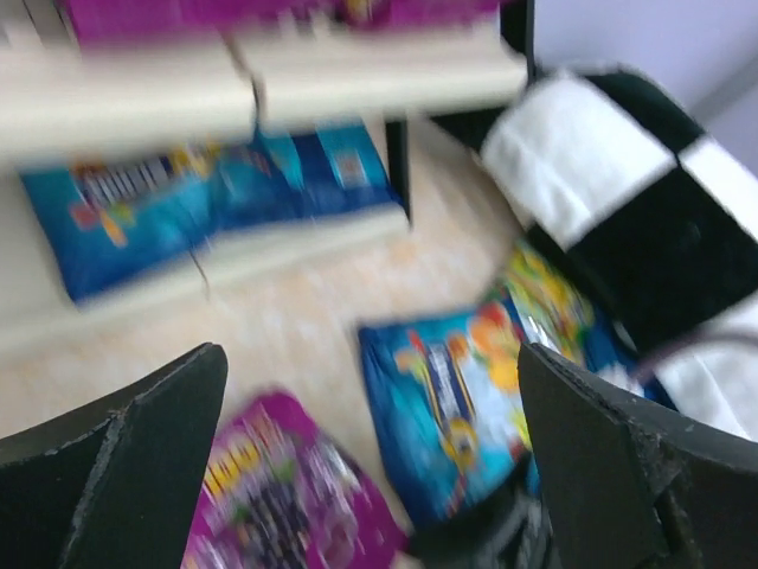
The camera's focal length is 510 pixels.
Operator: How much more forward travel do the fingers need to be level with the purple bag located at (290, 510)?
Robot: 2.0 cm or so.
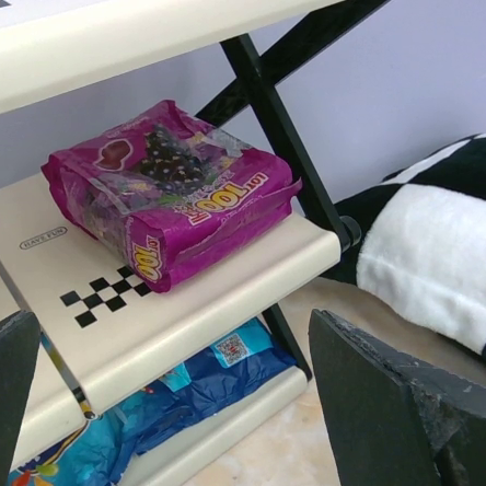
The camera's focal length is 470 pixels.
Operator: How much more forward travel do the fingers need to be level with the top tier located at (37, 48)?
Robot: 7.5 cm or so.
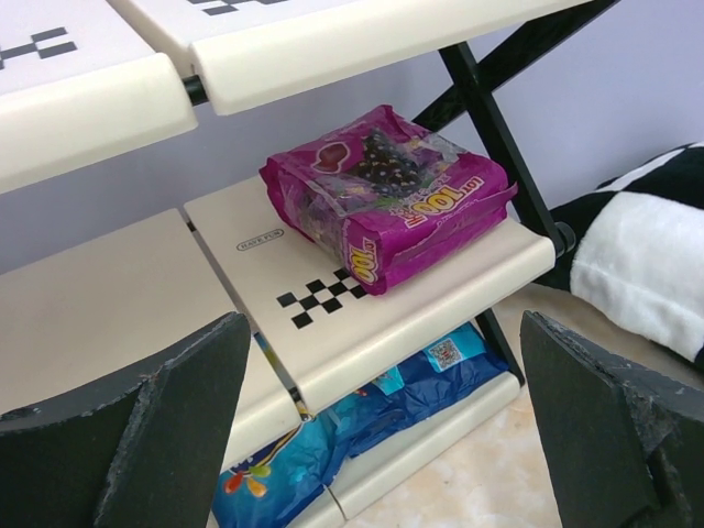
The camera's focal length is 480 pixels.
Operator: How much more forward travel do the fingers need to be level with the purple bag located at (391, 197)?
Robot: 18.1 cm or so.
